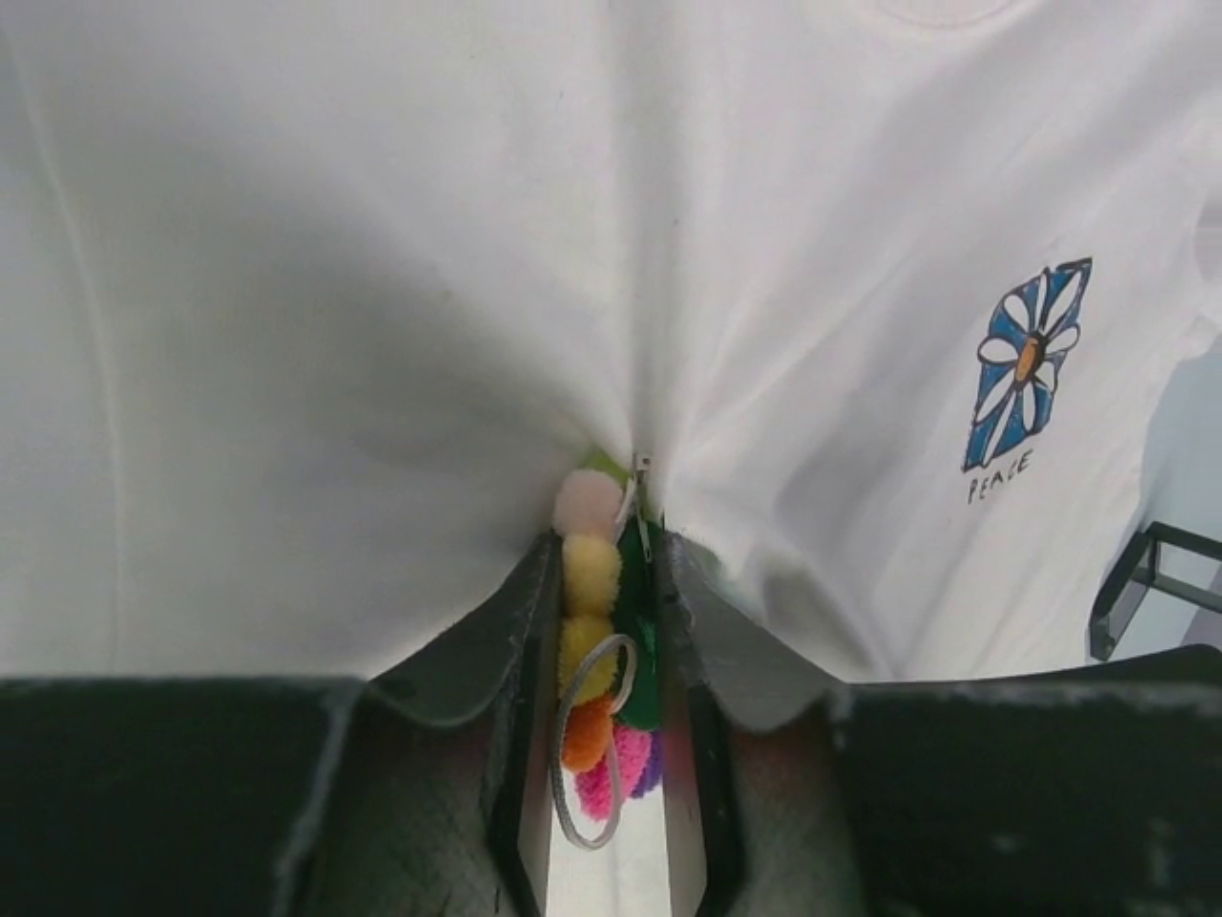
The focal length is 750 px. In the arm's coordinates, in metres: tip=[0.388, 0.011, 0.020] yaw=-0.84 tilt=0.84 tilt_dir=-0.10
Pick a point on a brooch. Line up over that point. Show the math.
Brooch: at (589, 640)
Going straight down, the gripper lands at: (608, 552)
Gap right in the picture: about -0.015 m
Gap up in the picture: about -0.008 m
Picture right, in the arm's axes = (cos(yaw), sin(yaw)) = (cos(-0.84), sin(-0.84)) = (0.667, -0.745)
Picture up, in the arm's axes = (-sin(yaw), cos(yaw)) = (0.745, 0.667)
Move = gap right * picture right + gap up * picture up = -0.015 * (0.667, -0.745) + (-0.008) * (0.745, 0.667) = (-0.016, 0.006) m
Target = tip + move = (0.388, 0.011) + (-0.016, 0.006) = (0.372, 0.017) m
Length of the move = sqrt((-0.016)^2 + 0.006^2) = 0.017 m
Lined up to begin with (within 0.02 m)? 0.017 < 0.02, so yes
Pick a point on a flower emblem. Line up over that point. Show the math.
Flower emblem: at (1030, 365)
Going straight down, the gripper lands at: (608, 552)
Gap right in the picture: about 0.214 m
Gap up in the picture: about 0.004 m
Picture right, in the arm's axes = (cos(yaw), sin(yaw)) = (cos(-0.84), sin(-0.84)) = (0.667, -0.745)
Picture up, in the arm's axes = (-sin(yaw), cos(yaw)) = (0.745, 0.667)
Move = gap right * picture right + gap up * picture up = 0.214 * (0.667, -0.745) + 0.004 * (0.745, 0.667) = (0.146, -0.157) m
Target = tip + move = (0.388, 0.011) + (0.146, -0.157) = (0.534, -0.146) m
Length of the move = sqrt(0.146^2 + (-0.157)^2) = 0.214 m
Lined up to begin with (within 0.02 m)? 0.214 >= 0.02, so no
